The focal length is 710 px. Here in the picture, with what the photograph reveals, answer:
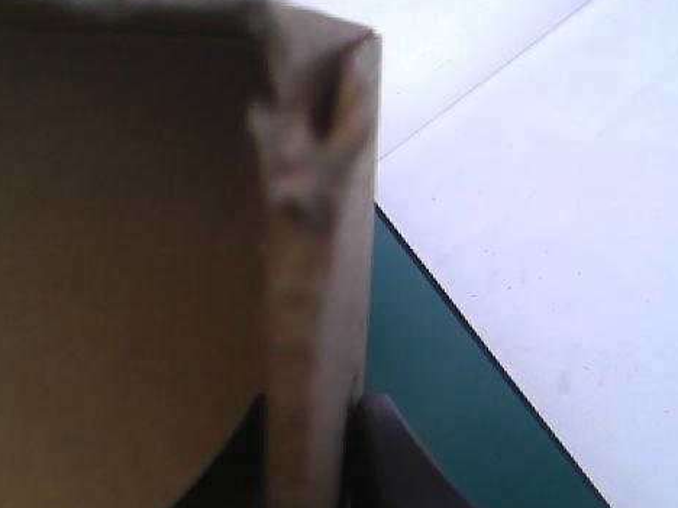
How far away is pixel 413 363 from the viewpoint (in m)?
0.286

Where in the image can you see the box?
[71,307]

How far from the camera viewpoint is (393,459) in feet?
0.312

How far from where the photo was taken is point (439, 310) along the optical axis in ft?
0.942

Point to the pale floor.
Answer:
(577, 233)

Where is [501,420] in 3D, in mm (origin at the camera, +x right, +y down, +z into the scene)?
(65, 66, 288)

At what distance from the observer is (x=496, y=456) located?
288 millimetres

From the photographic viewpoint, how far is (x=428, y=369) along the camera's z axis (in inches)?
11.26

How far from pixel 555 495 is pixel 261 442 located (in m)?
0.225

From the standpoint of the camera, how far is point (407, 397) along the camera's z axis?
285 millimetres

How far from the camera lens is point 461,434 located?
0.940 feet

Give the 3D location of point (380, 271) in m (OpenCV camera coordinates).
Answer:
(0.016, 0.007, 0.286)

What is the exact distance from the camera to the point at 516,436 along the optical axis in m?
0.288
